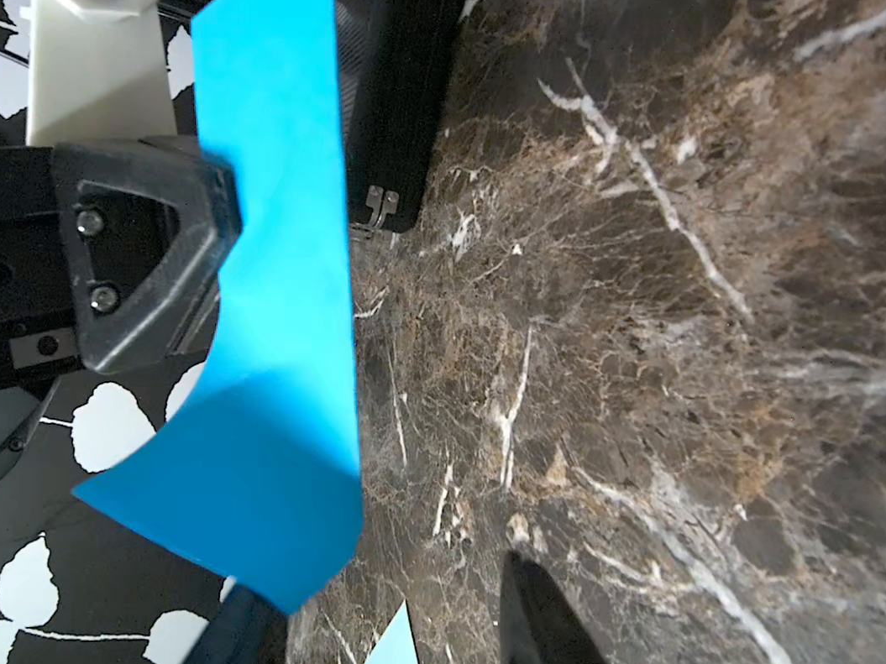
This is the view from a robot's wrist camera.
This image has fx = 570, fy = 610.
Left of the end effector or right of it, where's the blue paper seen at (283, 342)? Return JSON.
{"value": "left"}
Question for the scene: gripper goes 1.7 centimetres ahead in its facing direction — is the blue paper seen at (283, 342) still beyond it? Return JSON.
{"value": true}
